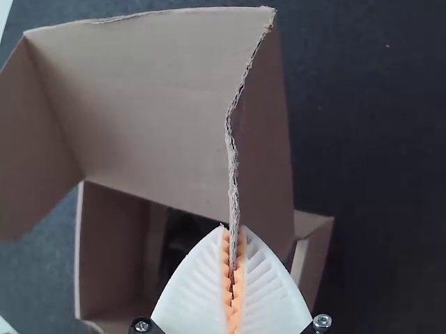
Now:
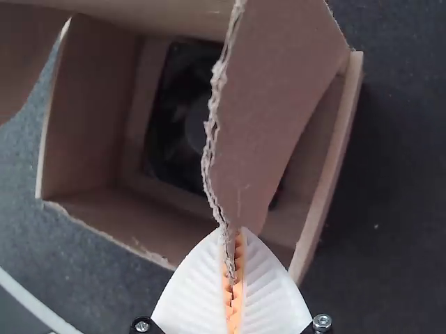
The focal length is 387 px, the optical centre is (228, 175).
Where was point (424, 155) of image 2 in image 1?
[396, 304]
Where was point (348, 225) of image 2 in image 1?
out of view
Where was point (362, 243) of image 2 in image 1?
out of view
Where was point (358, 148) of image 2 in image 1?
[340, 304]
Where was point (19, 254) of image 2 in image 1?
out of view
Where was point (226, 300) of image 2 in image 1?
moved
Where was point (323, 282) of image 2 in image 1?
out of view
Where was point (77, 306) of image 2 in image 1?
out of view
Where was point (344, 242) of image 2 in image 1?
out of view
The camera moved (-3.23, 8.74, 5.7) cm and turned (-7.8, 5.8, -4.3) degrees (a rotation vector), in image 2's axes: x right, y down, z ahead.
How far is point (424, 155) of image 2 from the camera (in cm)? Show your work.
In image 1: (396, 304)
Lens distortion: too large to triangulate
Depth by eye ≈ 22.6 cm
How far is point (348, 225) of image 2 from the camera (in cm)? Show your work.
In image 1: out of view, so can't triangulate
Depth by eye ≈ 24.9 cm
